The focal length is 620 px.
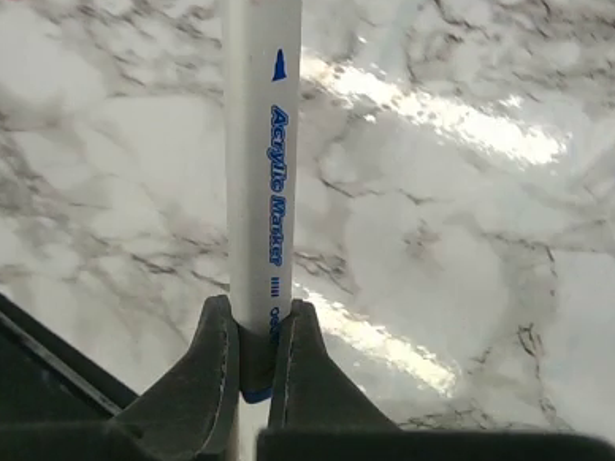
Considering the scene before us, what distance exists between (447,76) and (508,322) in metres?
0.108

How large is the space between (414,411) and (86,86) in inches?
10.09

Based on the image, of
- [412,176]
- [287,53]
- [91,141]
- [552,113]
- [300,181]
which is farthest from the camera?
[91,141]

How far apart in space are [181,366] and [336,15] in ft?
0.766

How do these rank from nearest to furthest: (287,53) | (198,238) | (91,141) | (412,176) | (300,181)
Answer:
(287,53) → (412,176) → (300,181) → (198,238) → (91,141)

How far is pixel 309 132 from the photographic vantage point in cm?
29.9

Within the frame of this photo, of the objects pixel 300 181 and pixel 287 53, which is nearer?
pixel 287 53

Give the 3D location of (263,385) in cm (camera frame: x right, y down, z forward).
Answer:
(-0.7, 2.3, 9.3)

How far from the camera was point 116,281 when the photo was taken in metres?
0.346

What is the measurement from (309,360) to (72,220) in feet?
0.969

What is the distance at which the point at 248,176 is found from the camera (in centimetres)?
11.1

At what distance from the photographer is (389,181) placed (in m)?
0.282

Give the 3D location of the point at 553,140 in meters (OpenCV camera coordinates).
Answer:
(0.100, -0.036, 0.253)

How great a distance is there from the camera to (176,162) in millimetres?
332

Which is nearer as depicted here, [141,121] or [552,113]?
[552,113]

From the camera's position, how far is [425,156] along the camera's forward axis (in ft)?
0.904

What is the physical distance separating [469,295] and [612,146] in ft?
0.266

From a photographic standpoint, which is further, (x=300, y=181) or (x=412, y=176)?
(x=300, y=181)

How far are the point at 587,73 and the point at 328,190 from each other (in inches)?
4.69

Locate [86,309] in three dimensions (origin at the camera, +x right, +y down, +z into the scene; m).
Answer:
(-0.127, 0.046, 0.355)

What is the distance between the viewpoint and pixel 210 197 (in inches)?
12.68

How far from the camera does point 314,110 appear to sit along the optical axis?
0.299 m

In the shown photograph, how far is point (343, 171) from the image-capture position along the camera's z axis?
11.46 inches
